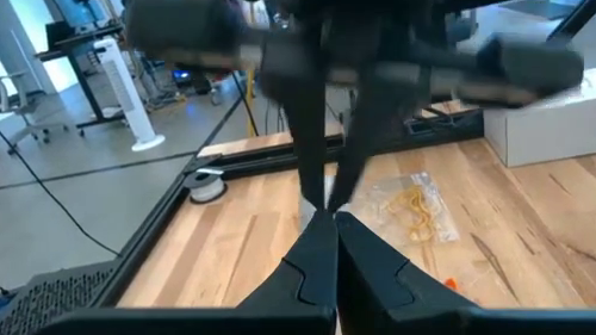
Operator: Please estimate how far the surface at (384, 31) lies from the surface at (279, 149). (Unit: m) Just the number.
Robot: 0.56
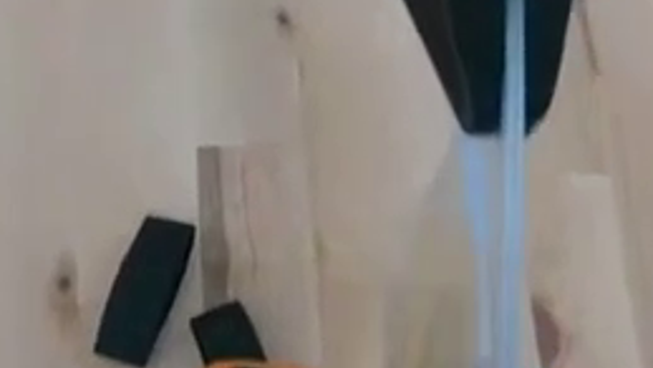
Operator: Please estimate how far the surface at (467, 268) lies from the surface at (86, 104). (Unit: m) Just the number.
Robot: 0.17
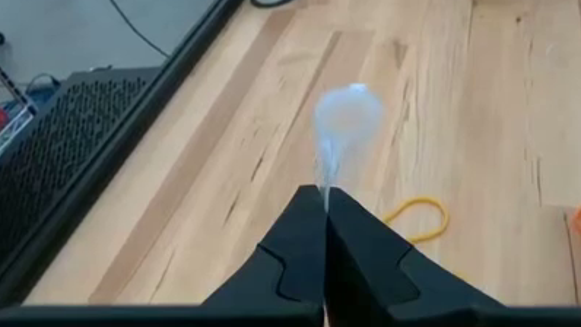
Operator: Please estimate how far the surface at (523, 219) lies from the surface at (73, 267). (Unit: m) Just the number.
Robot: 0.31
